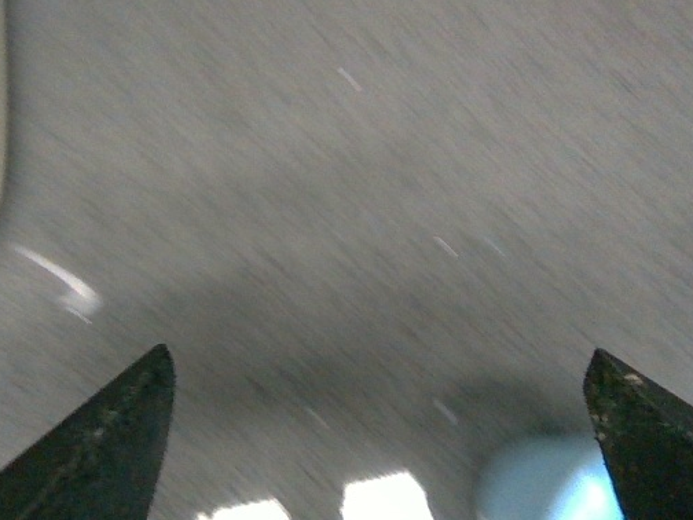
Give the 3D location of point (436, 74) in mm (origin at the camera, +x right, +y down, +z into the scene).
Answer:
(42, -87, 260)

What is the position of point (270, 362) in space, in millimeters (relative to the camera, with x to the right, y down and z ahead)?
(-32, 43, 231)

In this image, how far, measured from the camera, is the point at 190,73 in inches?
9.48

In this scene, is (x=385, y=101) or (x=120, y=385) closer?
(x=120, y=385)

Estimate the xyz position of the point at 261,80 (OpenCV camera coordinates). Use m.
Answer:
(-0.038, -0.080, 0.246)

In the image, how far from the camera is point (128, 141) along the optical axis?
0.233 m

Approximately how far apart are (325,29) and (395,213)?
0.091 m

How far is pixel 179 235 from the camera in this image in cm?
23.1

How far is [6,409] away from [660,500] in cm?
22.5

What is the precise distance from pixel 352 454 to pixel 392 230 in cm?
9.9

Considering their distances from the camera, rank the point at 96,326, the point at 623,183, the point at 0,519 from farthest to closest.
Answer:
the point at 623,183, the point at 96,326, the point at 0,519

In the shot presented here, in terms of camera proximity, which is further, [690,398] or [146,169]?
[690,398]

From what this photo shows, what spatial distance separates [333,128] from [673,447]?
0.197 m

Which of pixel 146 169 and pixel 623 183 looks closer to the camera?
pixel 146 169

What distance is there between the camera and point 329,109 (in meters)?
0.249

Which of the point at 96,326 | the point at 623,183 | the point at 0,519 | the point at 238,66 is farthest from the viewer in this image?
the point at 623,183

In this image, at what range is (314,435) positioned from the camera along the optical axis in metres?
0.230

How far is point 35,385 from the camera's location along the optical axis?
21.4 centimetres

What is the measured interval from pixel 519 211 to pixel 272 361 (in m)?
0.132

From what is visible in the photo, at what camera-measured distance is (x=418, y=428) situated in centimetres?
23.8

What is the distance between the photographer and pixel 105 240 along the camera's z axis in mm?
226

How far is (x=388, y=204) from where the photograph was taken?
248 millimetres

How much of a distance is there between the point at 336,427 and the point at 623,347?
138 mm
